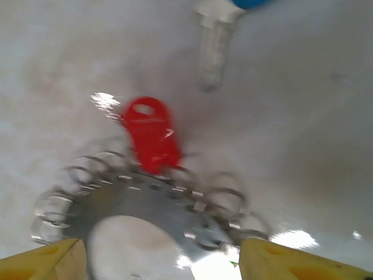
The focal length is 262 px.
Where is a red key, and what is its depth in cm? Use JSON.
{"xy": [151, 132], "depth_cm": 12.0}
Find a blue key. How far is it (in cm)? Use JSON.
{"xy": [217, 36], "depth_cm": 11.7}
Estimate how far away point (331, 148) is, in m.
0.105
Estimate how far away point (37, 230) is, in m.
0.209
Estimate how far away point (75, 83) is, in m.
0.161
